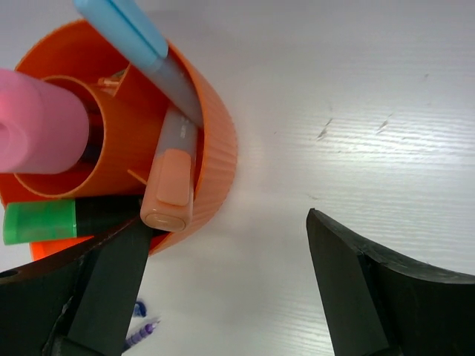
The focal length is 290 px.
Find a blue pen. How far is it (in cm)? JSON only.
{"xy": [119, 20], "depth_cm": 12.4}
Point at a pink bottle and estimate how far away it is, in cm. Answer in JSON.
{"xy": [43, 118], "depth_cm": 11.8}
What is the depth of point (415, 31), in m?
0.217
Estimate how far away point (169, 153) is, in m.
0.148
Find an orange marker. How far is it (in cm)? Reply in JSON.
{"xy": [167, 205], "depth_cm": 12.8}
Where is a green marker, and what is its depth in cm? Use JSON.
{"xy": [33, 222], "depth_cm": 14.9}
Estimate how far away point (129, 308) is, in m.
0.118
